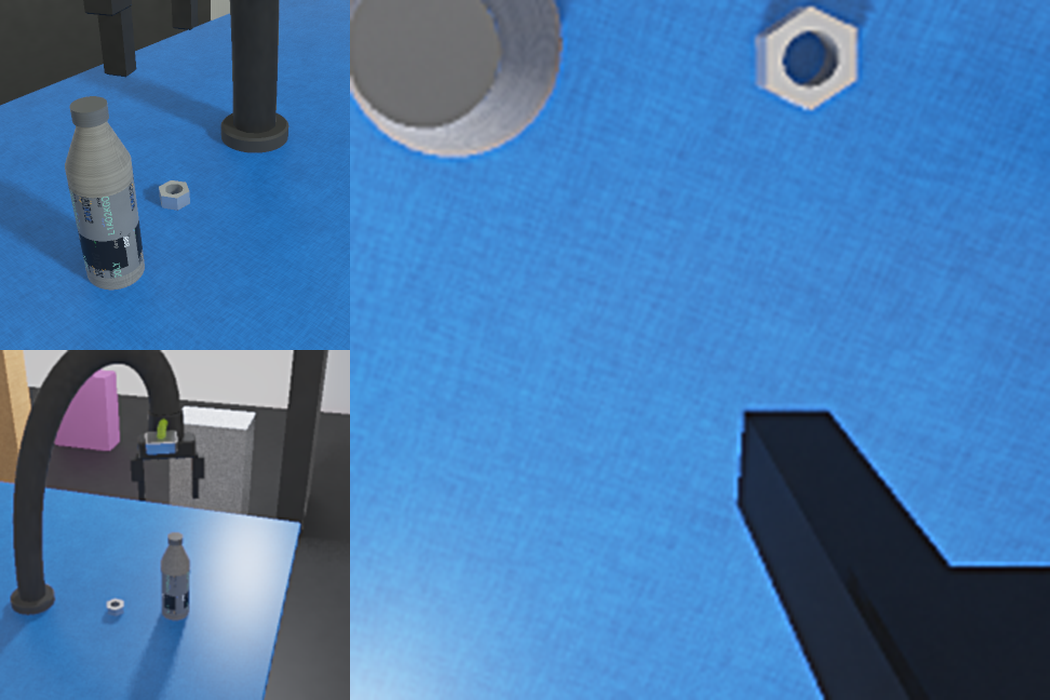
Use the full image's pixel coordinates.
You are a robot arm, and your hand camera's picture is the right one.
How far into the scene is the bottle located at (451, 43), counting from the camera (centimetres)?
15.9

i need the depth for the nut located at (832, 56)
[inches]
13.4

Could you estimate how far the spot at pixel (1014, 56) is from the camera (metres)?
0.362

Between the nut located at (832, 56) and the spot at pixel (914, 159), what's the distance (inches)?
2.2

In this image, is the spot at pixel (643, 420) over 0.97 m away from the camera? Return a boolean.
false

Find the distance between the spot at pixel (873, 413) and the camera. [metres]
0.407

